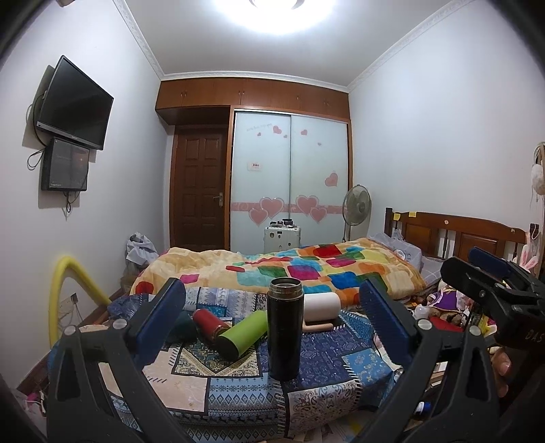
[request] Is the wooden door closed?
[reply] Yes, the wooden door is closed.
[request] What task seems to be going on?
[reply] Picking up or arranging cups
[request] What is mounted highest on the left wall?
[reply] It is a flat-screen TV.
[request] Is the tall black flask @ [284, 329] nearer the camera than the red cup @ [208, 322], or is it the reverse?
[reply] The tall black flask.
